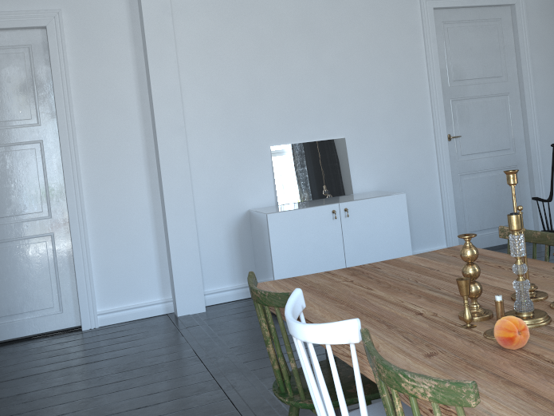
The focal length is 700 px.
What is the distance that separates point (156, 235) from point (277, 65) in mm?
1736

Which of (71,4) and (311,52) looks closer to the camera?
(71,4)

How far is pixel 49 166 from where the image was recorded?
5535mm

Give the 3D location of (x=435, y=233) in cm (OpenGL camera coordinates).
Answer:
(148, -24, -651)

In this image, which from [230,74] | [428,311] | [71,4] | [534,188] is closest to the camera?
[428,311]

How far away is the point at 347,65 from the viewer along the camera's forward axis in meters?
6.16

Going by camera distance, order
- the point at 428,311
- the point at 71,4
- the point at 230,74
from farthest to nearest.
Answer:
1. the point at 230,74
2. the point at 71,4
3. the point at 428,311

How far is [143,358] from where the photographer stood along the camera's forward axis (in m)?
4.65

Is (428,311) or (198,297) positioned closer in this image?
(428,311)

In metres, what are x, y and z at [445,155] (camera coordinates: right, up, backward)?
(1.57, 0.49, -6.47)

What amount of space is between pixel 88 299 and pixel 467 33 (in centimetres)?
417

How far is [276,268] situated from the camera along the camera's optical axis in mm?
5485

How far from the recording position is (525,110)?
672cm

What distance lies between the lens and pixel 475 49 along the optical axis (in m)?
6.59

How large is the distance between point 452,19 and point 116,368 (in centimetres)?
432

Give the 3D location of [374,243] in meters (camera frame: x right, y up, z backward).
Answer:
(0.79, -0.29, -5.72)

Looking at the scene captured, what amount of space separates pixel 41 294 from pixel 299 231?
203cm

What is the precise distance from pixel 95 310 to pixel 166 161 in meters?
1.27

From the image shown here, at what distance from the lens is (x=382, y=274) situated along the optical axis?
285cm

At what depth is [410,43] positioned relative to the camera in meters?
6.33

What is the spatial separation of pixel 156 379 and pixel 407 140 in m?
3.29

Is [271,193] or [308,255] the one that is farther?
[271,193]

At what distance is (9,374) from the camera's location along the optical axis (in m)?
4.71
